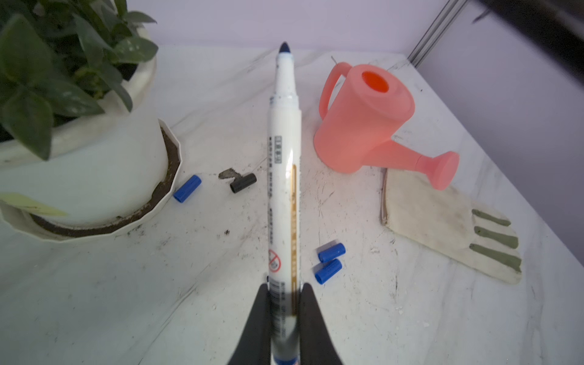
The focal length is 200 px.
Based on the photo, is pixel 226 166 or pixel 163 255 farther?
pixel 226 166

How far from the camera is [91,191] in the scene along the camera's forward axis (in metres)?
0.166

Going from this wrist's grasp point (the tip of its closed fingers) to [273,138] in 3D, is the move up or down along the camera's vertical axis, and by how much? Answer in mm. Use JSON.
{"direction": "up", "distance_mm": 66}

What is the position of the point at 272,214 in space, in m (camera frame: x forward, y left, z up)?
(0.081, 0.005, -0.013)

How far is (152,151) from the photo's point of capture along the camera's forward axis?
0.662ft

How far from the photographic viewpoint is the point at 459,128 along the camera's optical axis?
0.500 m

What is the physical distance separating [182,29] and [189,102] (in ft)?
0.467

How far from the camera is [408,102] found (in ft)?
0.867

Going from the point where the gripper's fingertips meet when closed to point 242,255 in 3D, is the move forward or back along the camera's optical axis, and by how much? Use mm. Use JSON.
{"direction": "forward", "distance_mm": 146}

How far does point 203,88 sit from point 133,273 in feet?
0.879

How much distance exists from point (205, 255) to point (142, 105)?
6.01 inches

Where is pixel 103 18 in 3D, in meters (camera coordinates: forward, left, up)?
(0.128, 0.114, 0.094)

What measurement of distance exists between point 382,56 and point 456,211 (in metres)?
0.426

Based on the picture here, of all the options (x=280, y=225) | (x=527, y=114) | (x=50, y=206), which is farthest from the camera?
(x=527, y=114)

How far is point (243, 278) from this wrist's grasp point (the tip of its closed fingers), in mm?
152

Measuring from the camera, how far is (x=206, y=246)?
0.234 meters

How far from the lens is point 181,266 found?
21.9 centimetres

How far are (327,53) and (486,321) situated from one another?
53.9 centimetres

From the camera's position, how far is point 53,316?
178mm

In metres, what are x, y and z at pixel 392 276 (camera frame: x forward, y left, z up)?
(0.275, -0.143, -0.122)

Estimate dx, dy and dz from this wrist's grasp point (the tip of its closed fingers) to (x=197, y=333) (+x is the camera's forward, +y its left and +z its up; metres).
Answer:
(0.103, 0.085, -0.087)

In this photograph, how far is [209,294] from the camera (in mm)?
214

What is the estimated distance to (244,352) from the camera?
0.201 ft

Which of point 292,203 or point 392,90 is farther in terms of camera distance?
point 392,90

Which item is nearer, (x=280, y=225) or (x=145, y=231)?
(x=280, y=225)

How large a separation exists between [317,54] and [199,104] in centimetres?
30.5

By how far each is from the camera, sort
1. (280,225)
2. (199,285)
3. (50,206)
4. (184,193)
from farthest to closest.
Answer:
(184,193)
(199,285)
(50,206)
(280,225)
